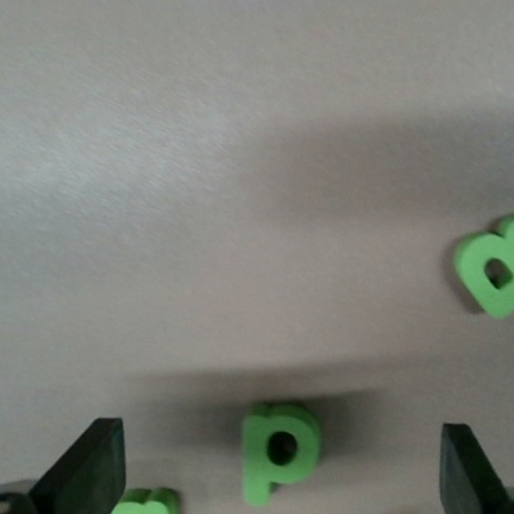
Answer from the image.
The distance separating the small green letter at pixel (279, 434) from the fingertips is seventeen millimetres.
